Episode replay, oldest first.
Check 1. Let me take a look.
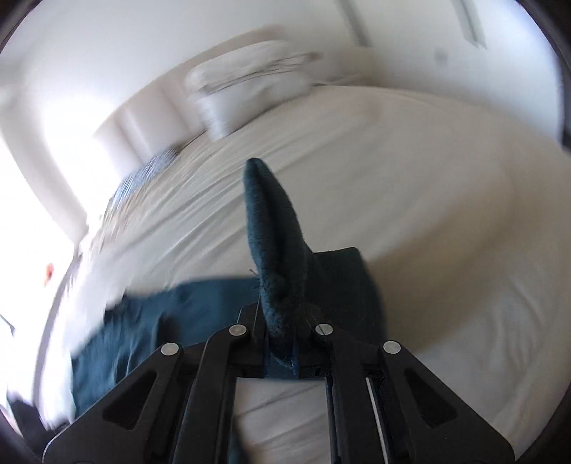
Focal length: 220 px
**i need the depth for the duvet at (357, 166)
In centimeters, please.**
Roughly 42.5 cm.

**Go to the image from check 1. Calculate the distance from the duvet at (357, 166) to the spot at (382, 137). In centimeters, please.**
Best guess: 14.2 cm.

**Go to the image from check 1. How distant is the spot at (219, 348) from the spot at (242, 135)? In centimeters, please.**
Around 104.9 cm.

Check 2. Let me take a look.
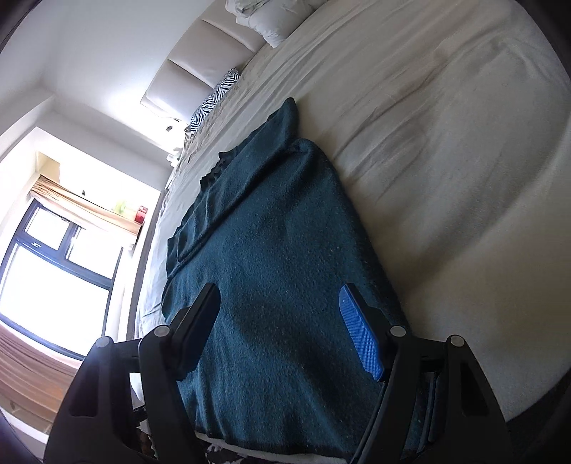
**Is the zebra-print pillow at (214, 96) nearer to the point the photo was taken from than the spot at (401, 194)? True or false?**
False.

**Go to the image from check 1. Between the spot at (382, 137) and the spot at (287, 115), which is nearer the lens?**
Going with the spot at (382, 137).

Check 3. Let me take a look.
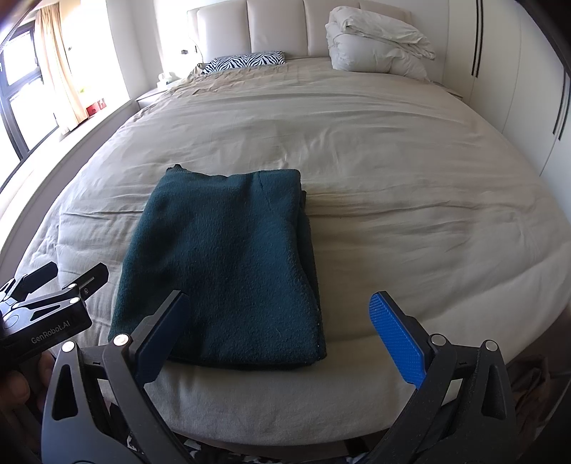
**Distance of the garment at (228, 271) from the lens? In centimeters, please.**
That's 20.5 cm.

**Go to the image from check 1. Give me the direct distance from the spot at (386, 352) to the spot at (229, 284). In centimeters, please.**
About 27.7 cm.

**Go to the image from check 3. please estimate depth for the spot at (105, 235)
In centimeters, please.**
Around 30.2 cm.

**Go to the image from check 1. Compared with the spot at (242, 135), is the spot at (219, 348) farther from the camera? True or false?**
False.

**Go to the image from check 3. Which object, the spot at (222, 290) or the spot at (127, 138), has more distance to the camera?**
The spot at (127, 138) is deeper.

